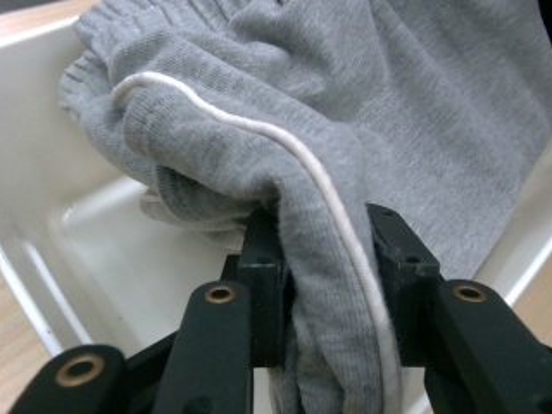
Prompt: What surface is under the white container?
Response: A light wood-look surface.

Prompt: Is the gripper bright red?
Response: No, the gripper is black.

Prompt: is the point at (x=52, y=206) behind the garment located at (x=332, y=163) depth-wise
Response: Yep

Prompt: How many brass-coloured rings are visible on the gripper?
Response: There are three brass-coloured rings visible.

